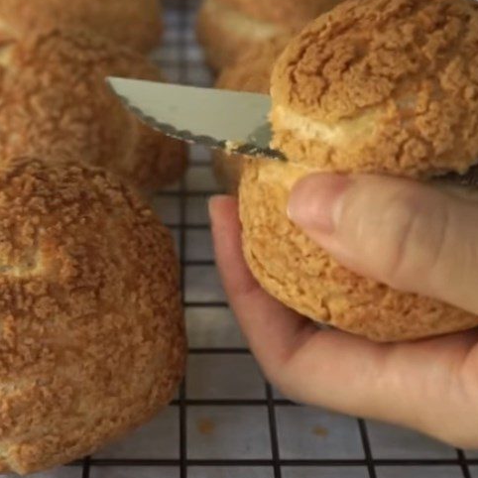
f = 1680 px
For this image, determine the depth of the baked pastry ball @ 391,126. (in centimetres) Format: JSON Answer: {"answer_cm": 33.6}
